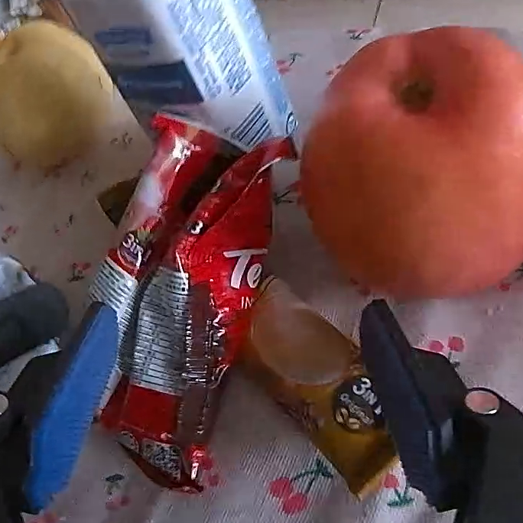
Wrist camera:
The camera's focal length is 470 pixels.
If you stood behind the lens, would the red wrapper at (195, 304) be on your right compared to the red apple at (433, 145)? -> No.
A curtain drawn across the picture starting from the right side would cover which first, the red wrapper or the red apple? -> The red apple.
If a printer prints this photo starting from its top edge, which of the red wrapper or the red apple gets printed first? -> The red apple.
